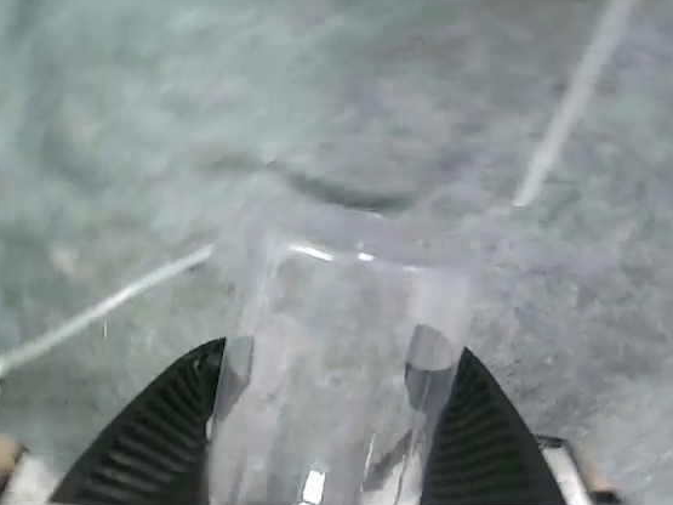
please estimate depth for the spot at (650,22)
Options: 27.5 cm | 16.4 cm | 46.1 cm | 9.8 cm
16.4 cm
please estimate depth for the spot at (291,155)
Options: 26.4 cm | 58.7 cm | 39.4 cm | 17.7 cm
17.7 cm
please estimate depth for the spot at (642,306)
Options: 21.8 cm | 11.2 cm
21.8 cm
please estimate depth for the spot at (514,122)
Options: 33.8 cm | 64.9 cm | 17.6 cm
17.6 cm
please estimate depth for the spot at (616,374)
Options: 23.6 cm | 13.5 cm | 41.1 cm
23.6 cm
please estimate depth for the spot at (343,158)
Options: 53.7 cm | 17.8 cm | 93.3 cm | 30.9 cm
17.8 cm
